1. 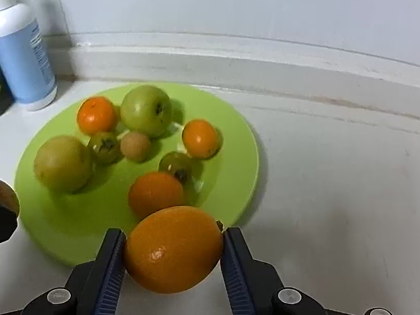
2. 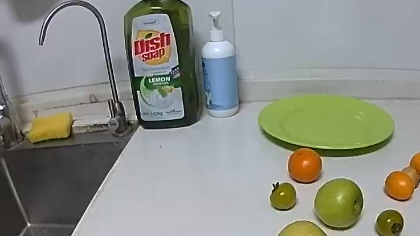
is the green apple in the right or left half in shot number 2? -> Right.
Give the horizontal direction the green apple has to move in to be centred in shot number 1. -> Right.
